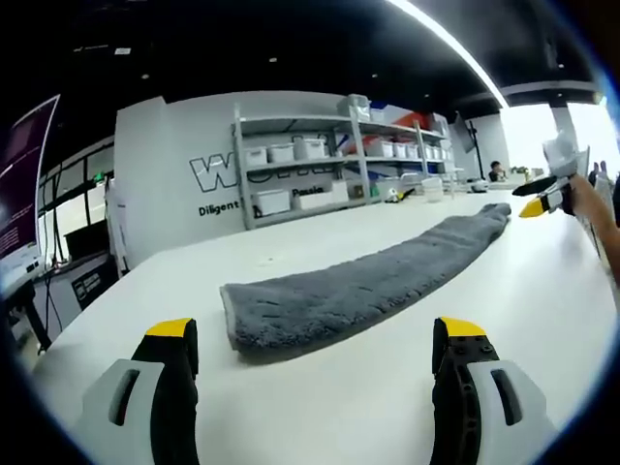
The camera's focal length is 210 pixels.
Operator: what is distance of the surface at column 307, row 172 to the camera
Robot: approximately 2.93 meters
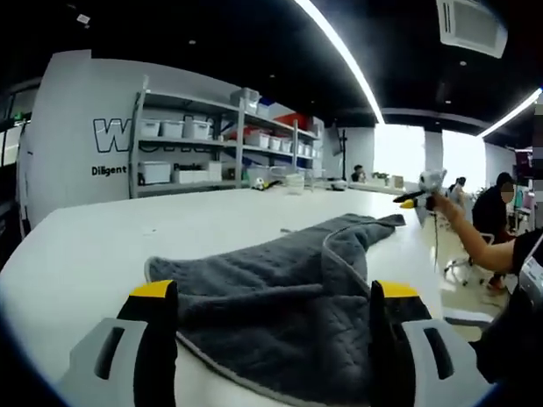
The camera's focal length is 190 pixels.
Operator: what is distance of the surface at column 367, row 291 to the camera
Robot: approximately 0.18 meters
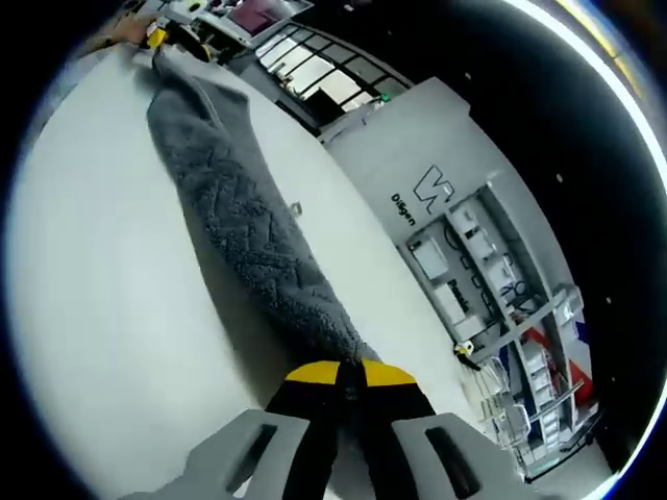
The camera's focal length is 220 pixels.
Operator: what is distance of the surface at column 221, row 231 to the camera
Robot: approximately 0.15 meters
